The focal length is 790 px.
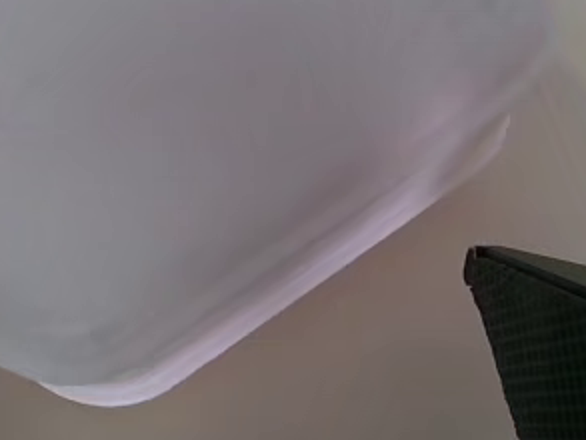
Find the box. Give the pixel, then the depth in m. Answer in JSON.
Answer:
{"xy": [175, 27], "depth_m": 0.103}

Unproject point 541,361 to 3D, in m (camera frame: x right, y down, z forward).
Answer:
(0.026, 0.015, 0.091)

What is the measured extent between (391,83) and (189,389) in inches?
1.93

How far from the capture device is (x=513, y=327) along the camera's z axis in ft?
0.317

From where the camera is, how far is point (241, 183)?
93 mm

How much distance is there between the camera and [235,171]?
0.094 m

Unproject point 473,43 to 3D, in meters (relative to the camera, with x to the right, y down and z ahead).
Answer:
(0.022, -0.022, 0.105)

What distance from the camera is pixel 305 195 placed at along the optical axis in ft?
0.307

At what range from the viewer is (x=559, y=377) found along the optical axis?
0.088 metres

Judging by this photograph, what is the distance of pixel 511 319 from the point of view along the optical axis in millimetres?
96

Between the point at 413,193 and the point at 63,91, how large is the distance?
0.046 meters

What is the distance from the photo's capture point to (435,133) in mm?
100

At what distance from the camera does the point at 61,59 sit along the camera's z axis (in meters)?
0.101
